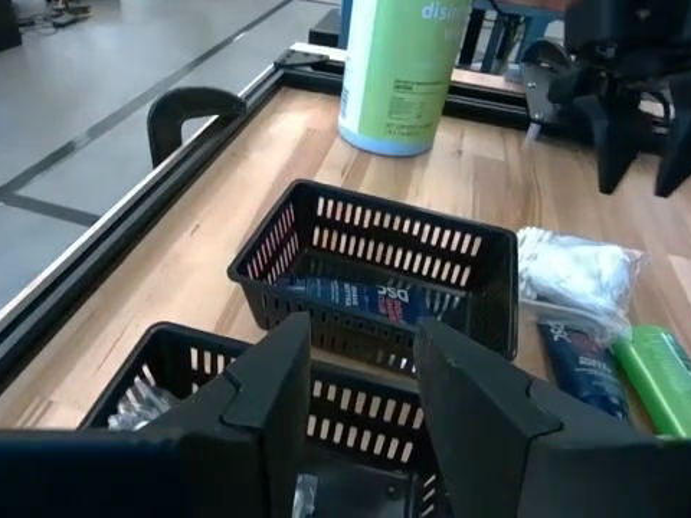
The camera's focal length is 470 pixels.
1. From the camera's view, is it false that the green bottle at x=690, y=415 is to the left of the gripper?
yes
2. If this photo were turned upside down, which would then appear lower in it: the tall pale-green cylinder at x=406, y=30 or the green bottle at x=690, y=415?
the tall pale-green cylinder
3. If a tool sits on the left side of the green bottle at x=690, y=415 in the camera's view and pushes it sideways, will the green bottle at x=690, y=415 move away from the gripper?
yes
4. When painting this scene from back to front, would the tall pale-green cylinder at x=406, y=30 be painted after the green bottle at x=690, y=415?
no
